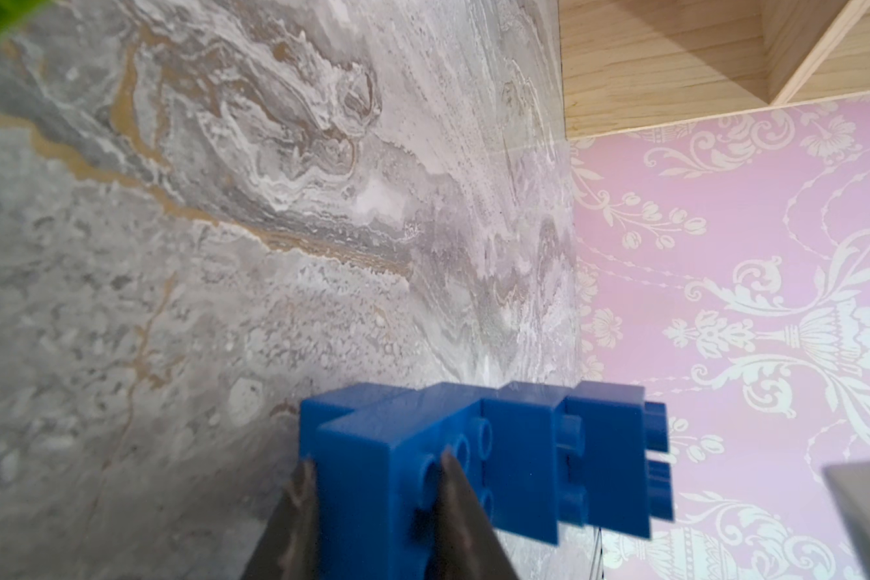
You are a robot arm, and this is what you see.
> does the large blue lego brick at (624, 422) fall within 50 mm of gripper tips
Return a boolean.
False
